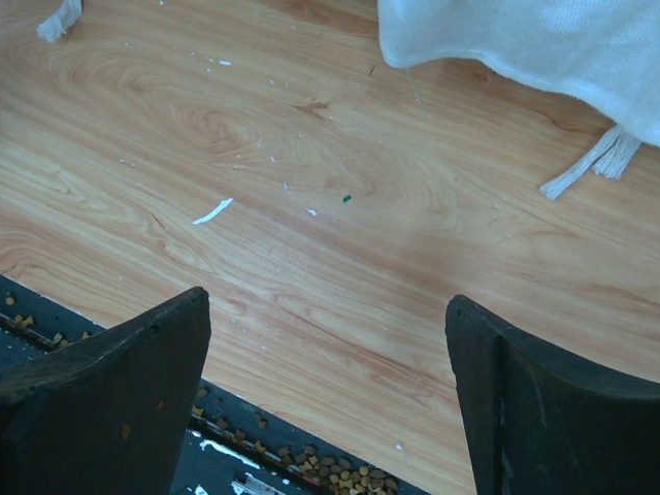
Q1. Range to pixel [402, 249]? Roughly is fine.
A1. 11 in

Q2. Now determine: pixel [604, 89] or pixel [519, 356], which is farther from the camera?
A2. Pixel [604, 89]

Q3. the depth at pixel [563, 322]? Roughly is fine.
A3. 11 in

Q4. Tell me how far into the scene pixel [548, 383] sits, measured from the camera. Roughly is fine.
A4. 3 in

Q5. Say which is more distant from the camera: pixel [320, 338] or pixel [592, 94].
A5. Pixel [320, 338]

Q6. Based on this photo, what's the distance between pixel [604, 89] and pixel [563, 322]? Roughly is fine.
A6. 6 in

